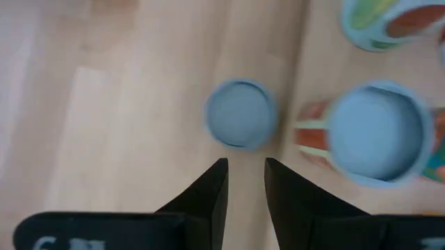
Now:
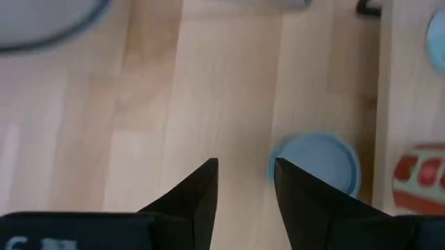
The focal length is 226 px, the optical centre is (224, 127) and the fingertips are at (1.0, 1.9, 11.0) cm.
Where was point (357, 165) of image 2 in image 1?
[273, 111]
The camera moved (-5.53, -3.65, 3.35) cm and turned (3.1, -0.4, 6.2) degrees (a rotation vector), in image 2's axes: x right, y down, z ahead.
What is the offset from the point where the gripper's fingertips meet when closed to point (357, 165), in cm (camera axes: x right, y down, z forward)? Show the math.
Same point in image 1: (273, 111)
Lens distortion: small
Without the rotation = (273, 111) rotated by (-3.1, 0.4, -6.2) degrees = (273, 118)
Shift in x = 273 − 357 = -84 px
Pixels from centre = 273 − 224 = 49 px
Depth = (focal length × move right − pixels from centre × move ahead) ÷ shift = (226 × (-5.53) − 49 × 3.35) ÷ (-84) = (-1249.78 − 164.15) ÷ (-84) = -1413.93 ÷ (-84) = 16.8 cm
Right of the camera = (x − centre x) × depth ÷ focal length = (357 − 224) × 16.8 ÷ 226 = 9.9 cm
Down from the camera = (y − centre y) × depth ÷ focal length = (165 − 127) × 16.8 ÷ 226 = 2.8 cm
From the fingertips = (right, down, depth) − fingertips = (9.9, 2.8, 16.8) − (1.0, 1.9, 11.0) = (8.9, 0.9, 5.8) cm
Would the fingertips close on that exact spot? no
